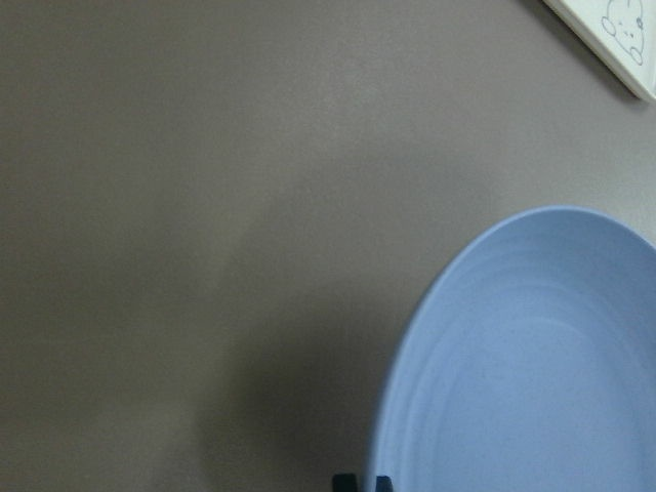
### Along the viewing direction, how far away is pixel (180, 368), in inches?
Around 7.2 inches

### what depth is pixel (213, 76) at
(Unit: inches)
Around 8.0 inches

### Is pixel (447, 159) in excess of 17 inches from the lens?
No

